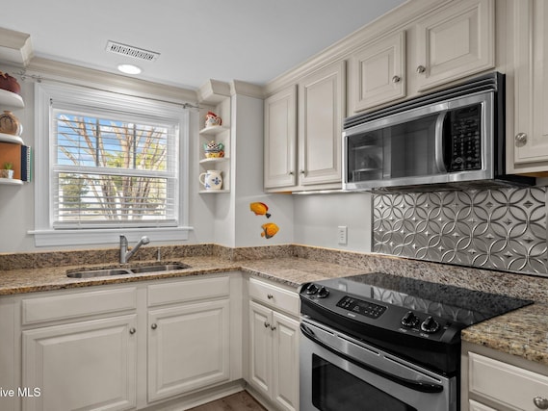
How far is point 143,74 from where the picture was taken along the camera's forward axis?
2568 mm

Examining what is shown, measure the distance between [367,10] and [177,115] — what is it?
1680 millimetres

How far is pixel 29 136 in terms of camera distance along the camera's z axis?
91.5 inches

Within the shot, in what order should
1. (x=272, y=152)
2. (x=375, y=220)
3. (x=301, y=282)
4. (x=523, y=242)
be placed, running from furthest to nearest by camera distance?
(x=272, y=152) > (x=375, y=220) > (x=301, y=282) > (x=523, y=242)

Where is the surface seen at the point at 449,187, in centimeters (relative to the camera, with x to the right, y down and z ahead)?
(85, -9, 177)

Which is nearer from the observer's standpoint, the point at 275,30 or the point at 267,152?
the point at 275,30

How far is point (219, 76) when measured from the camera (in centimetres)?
264

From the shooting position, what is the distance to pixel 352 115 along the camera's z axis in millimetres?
2055

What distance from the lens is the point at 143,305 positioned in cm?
210

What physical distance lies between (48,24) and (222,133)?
4.49ft

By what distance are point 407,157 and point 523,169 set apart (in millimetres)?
446

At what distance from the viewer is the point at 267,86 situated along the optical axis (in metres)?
2.80

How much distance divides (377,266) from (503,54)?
130cm

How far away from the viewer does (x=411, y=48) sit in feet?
5.83

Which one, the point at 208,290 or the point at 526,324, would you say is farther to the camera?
the point at 208,290

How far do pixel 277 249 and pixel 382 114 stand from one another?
1439mm

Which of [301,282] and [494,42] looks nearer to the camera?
[494,42]

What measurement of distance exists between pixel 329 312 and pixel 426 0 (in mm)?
1507

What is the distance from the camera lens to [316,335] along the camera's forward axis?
1.76 meters

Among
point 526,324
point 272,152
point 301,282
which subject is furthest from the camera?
point 272,152

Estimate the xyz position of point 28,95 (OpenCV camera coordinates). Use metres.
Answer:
(-1.62, -0.72, 2.32)

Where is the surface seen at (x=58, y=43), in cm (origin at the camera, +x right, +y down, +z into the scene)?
(-128, -96, 209)

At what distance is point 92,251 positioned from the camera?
2507 mm
